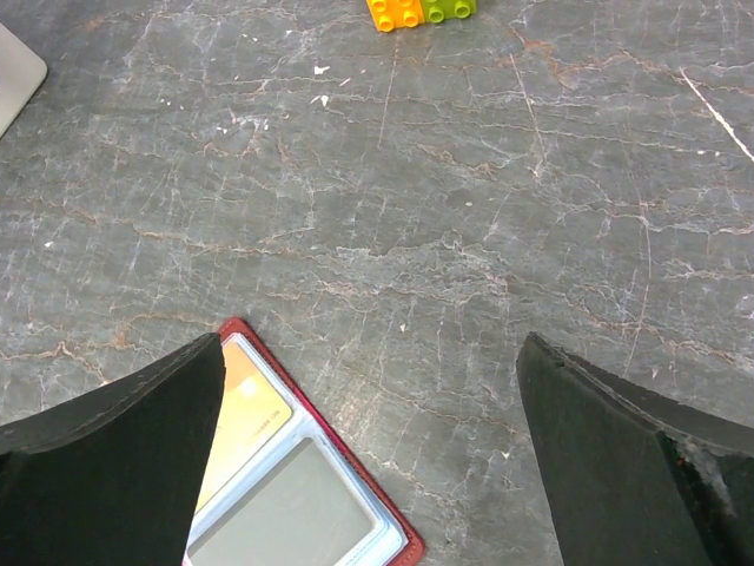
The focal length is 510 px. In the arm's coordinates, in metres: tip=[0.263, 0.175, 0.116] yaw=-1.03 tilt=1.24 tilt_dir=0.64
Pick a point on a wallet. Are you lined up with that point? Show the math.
Wallet: at (296, 509)
Going straight down, the gripper lands at: (435, 390)
Offset right in the picture: about -0.068 m
Offset up in the picture: about -0.055 m
Picture right, in the arm's axes = (cos(yaw), sin(yaw)) = (cos(-1.03), sin(-1.03)) = (0.515, -0.857)
Picture up, in the arm's axes = (-sin(yaw), cos(yaw)) = (0.857, 0.515)
Move = offset right * picture right + offset up * picture up = -0.068 * (0.515, -0.857) + (-0.055) * (0.857, 0.515) = (-0.082, 0.030) m
Target = tip + move = (0.263, 0.175) + (-0.082, 0.030) = (0.181, 0.205) m
Distance to move = sqrt((-0.082)^2 + 0.030^2) = 0.087 m
Lined up (within 0.02 m)? 0.087 >= 0.02, so no
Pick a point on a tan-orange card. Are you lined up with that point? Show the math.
Tan-orange card: at (255, 413)
Going straight down, the gripper lands at: (435, 390)
Offset right in the picture: about -0.093 m
Offset up in the picture: about -0.009 m
Picture right, in the arm's axes = (cos(yaw), sin(yaw)) = (cos(-1.03), sin(-1.03)) = (0.515, -0.857)
Picture up, in the arm's axes = (-sin(yaw), cos(yaw)) = (0.857, 0.515)
Move = offset right * picture right + offset up * picture up = -0.093 * (0.515, -0.857) + (-0.009) * (0.857, 0.515) = (-0.056, 0.075) m
Target = tip + move = (0.263, 0.175) + (-0.056, 0.075) = (0.207, 0.250) m
Distance to move = sqrt((-0.056)^2 + 0.075^2) = 0.094 m
Lined up (within 0.02 m)? 0.094 >= 0.02, so no
